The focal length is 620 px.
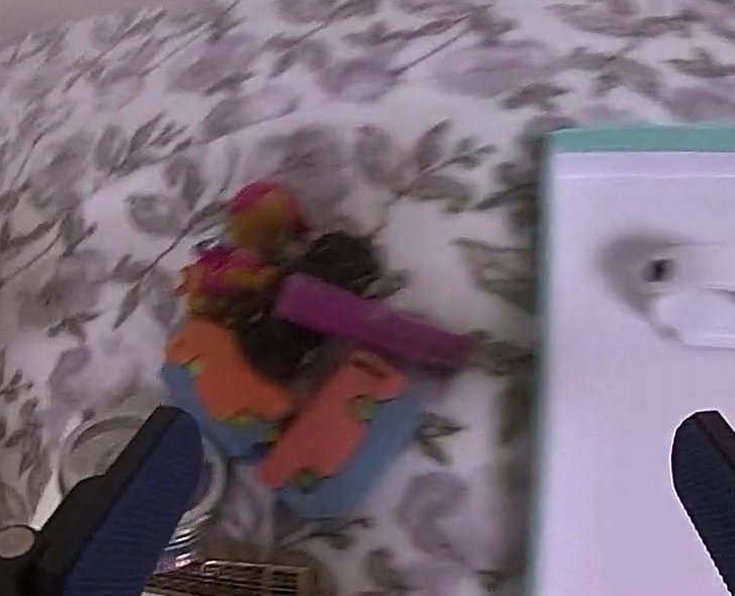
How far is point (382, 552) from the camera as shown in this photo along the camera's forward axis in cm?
23.5

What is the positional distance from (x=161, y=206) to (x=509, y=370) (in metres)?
0.23

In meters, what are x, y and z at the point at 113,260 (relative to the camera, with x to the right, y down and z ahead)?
(-0.153, -0.020, 0.354)

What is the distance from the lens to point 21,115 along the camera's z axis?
480mm

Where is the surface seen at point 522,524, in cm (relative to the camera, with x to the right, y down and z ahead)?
(5.8, 8.9, 22.6)

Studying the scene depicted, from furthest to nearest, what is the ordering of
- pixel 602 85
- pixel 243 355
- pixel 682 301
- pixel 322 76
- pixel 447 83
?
pixel 322 76
pixel 447 83
pixel 602 85
pixel 243 355
pixel 682 301

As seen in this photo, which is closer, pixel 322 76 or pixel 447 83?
pixel 447 83

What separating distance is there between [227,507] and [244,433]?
37mm

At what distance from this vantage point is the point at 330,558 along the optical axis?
23.9 cm

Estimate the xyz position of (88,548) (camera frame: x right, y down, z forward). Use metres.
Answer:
(-0.039, 0.035, 0.075)

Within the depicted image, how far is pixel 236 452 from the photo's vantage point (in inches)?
10.01

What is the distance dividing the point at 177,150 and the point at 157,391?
16.8 centimetres

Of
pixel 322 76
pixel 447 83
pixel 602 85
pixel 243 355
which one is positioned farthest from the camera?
pixel 322 76

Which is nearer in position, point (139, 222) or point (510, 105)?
point (510, 105)

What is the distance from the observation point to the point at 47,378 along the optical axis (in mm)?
323

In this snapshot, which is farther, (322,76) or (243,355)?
(322,76)

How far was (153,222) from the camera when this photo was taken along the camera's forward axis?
361mm

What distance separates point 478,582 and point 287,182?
232 millimetres

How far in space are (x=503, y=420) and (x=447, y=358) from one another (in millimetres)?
35

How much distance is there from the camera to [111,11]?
0.54 meters

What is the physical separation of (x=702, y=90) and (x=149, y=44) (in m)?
0.42

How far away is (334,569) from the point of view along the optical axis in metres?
0.24

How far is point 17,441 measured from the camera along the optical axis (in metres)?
0.31
